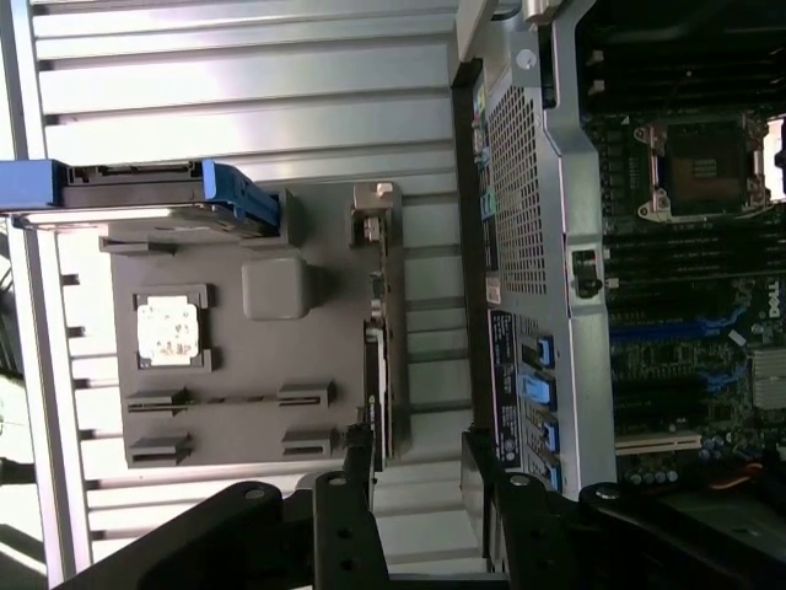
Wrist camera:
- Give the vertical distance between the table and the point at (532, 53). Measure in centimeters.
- 14.1 cm
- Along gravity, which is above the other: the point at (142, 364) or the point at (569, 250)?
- the point at (569, 250)
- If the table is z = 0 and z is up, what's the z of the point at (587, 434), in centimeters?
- 15.5 cm
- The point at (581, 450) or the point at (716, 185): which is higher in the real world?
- the point at (581, 450)
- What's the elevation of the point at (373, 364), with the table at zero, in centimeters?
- 6.9 cm
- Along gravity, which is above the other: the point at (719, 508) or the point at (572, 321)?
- the point at (572, 321)
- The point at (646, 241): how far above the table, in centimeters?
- 0.0 cm
